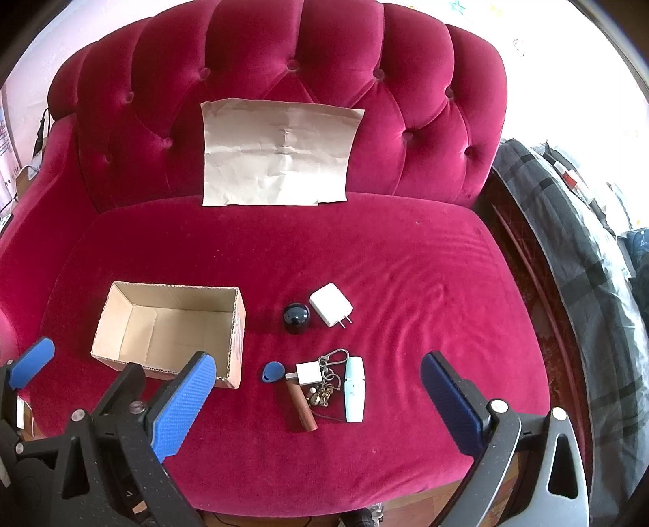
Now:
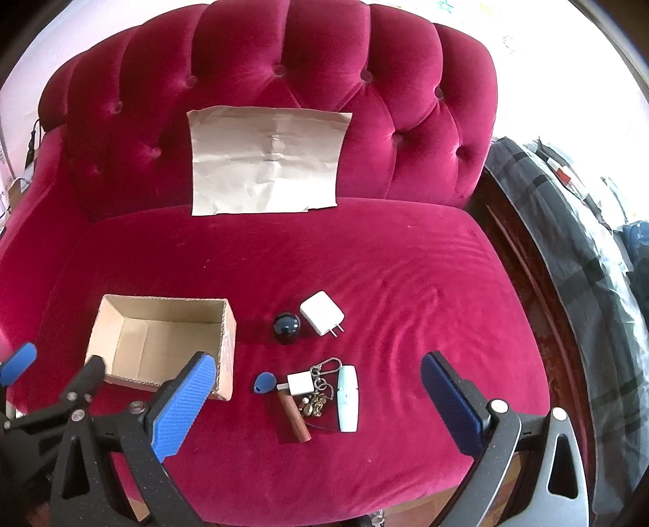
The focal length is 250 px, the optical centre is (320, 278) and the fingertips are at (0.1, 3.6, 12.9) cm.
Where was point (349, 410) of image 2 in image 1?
[355, 401]
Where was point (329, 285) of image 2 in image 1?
[338, 278]
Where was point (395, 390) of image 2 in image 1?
[400, 382]
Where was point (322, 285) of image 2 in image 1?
[331, 277]
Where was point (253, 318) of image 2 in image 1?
[263, 308]
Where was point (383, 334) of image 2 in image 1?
[390, 327]
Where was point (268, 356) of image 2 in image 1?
[277, 345]
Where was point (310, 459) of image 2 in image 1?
[315, 448]
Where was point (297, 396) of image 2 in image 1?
[305, 385]
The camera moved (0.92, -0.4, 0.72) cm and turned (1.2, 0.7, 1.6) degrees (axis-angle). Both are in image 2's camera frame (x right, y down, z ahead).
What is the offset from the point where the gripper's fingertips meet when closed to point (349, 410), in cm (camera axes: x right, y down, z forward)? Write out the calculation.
Match in image 1: (355, 401)
Lens distortion: too large to triangulate
Depth ≈ 27.6 cm
Right of the camera ≈ 3.6 cm
Down from the camera ≈ 16.3 cm
From the fingertips = (right, down, depth) - fingertips = (3.6, 16.3, 27.6) - (0.1, 3.6, 12.9) = (3.5, 12.7, 14.7) cm
Would closing now pinch that exact spot? no
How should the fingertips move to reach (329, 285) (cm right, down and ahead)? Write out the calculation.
Match in image 1: (338, 278)
Lens distortion: small
With the camera's turn undone = (338, 278) rotated by (-1.2, -0.7, -1.6) degrees = (335, 283)
Disparity in x = 335 - 329 = 6 px, too small to triangulate
Depth ≈ 38.3 cm
Right of the camera = (x - centre x) · depth / focal length = (329 - 320) · 38.3 / 250 = 1.4 cm
Down from the camera = (y - centre y) · depth / focal length = (285 - 278) · 38.3 / 250 = 1.1 cm
From the fingertips = (right, down, depth) - fingertips = (1.4, 1.1, 38.3) - (0.1, 3.6, 12.9) = (1.3, -2.5, 25.4) cm
Would closing now pinch that exact spot? no
